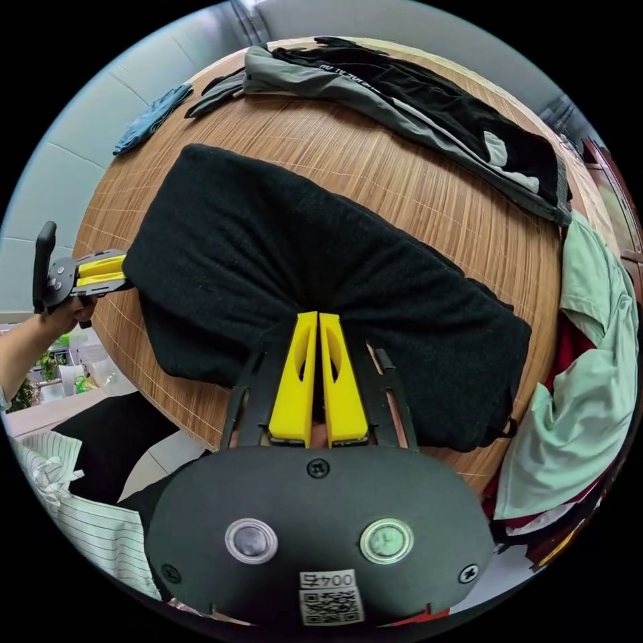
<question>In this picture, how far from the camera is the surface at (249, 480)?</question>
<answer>4.0 cm.</answer>
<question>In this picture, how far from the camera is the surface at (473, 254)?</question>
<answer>20.3 cm.</answer>
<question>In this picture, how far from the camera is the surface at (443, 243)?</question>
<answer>20.8 cm.</answer>
